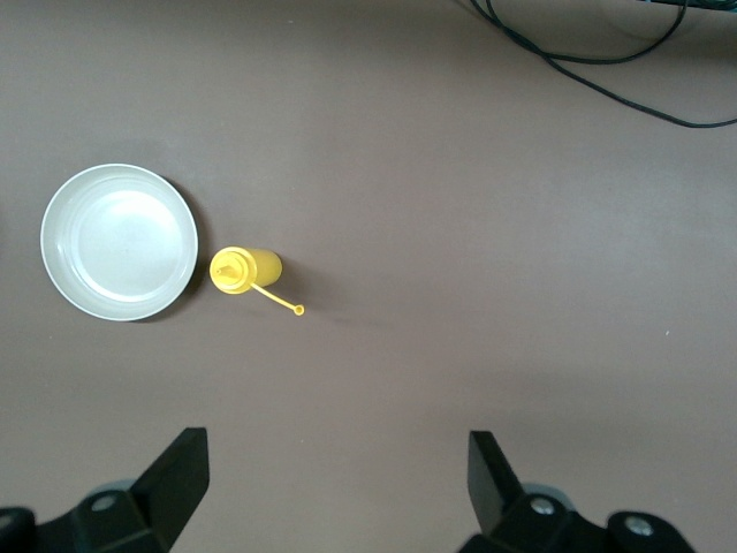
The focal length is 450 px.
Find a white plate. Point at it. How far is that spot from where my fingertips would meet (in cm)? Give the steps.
Where the fingertips would meet: pixel (341, 440), depth: about 16.4 cm
White plate: pixel (119, 230), depth: about 57.8 cm
Ahead = object depth - fingertip depth = 57.8 - 16.4 = 41.4 cm
Right of the fingertips: about -31.9 cm
Down from the fingertips: about -12.1 cm
Distance = sqrt(ahead^2 + right^2 + down^2) = sqrt(41.4^2 + (-31.9)^2 + (-12.1)^2) = 53.6 cm
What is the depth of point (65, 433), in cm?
60.0
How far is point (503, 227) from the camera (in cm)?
58.7
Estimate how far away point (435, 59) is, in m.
0.575
